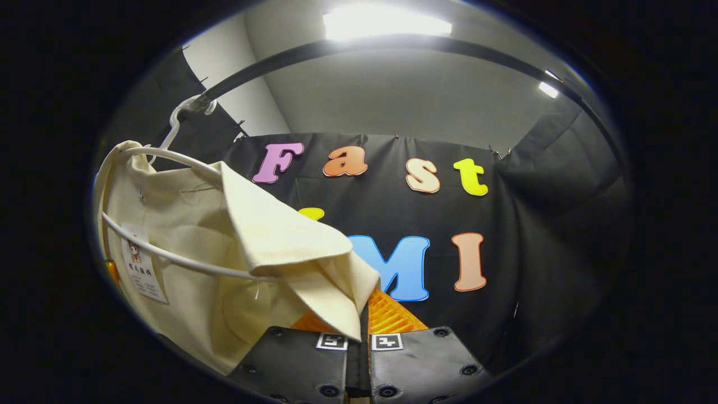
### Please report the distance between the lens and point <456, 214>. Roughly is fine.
approx. 71 cm

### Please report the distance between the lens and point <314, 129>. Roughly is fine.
approx. 225 cm

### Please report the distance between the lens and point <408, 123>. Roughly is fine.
approx. 197 cm

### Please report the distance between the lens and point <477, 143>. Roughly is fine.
approx. 198 cm

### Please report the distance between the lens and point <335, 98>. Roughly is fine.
approx. 174 cm

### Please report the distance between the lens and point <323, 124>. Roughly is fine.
approx. 216 cm

